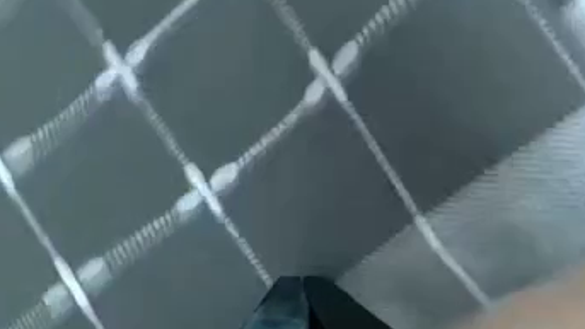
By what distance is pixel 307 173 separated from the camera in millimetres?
115

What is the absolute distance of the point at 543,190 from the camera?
11.0 cm

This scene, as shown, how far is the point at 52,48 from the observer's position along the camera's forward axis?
0.401 ft

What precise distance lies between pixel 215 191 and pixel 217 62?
2.7 centimetres

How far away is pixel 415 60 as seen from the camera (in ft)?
0.37

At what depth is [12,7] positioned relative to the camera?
12.3 cm

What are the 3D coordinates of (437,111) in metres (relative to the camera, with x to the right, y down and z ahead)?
(0.028, -0.010, 0.112)

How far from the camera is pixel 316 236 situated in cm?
11.5

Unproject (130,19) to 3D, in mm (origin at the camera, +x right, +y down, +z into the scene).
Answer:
(-35, -31, 120)

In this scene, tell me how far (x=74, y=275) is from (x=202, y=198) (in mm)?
36

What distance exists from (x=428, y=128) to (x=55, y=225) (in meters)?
0.08

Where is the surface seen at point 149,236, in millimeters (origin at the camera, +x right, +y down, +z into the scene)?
(-32, 16, 120)

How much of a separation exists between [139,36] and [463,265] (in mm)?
83

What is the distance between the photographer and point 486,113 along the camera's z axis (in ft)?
0.36

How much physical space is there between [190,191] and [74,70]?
3.8 cm

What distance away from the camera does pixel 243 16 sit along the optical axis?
0.384 feet

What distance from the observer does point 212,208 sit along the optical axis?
4.64 inches

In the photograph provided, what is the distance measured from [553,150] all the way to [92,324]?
10.4 cm
